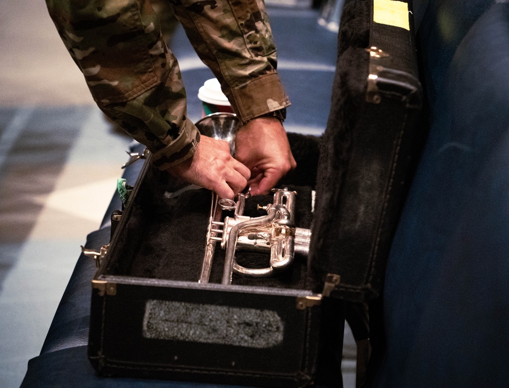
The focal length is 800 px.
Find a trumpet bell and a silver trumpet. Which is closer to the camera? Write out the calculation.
Trumpet bell: at (220, 127), depth: about 195.1 cm
Silver trumpet: at (250, 228), depth: about 163.3 cm
Compare the depths: 163.3 < 195.1
Closer: silver trumpet
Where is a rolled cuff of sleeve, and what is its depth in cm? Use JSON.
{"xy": [259, 97], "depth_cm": 174.2}
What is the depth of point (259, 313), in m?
1.38
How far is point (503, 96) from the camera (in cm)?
125.4
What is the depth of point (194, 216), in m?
1.74
